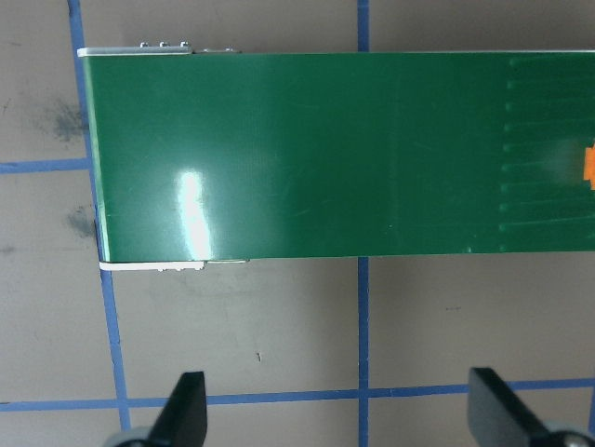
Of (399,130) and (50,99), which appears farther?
(50,99)

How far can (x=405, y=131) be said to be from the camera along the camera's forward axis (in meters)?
0.32

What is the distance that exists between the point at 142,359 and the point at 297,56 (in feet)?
1.04

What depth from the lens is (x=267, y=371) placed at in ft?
1.39

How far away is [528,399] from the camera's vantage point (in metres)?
0.44

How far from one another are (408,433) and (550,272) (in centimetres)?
21.4

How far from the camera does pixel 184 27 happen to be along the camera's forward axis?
14.27 inches

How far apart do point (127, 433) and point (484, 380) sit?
407 mm

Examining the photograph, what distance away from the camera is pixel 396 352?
42.3 centimetres

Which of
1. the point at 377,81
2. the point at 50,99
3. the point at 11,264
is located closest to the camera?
the point at 377,81

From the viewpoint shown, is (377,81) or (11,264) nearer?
(377,81)

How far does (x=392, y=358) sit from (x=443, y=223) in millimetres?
167

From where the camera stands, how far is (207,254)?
0.33 meters

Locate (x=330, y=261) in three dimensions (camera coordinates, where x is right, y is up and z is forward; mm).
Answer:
(26, -38, 404)

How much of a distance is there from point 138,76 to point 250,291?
20.9cm

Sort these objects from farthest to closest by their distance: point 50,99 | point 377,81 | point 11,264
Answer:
point 11,264 → point 50,99 → point 377,81

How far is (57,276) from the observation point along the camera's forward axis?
40.1cm

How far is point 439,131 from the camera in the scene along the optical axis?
31.6cm

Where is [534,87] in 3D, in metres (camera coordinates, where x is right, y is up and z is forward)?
(0.169, 0.098, 0.313)

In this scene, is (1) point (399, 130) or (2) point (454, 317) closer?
(1) point (399, 130)

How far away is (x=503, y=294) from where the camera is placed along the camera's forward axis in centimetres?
41.4

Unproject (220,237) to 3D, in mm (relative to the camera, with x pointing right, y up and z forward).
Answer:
(-62, -13, 325)

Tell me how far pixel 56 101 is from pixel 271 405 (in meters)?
0.35
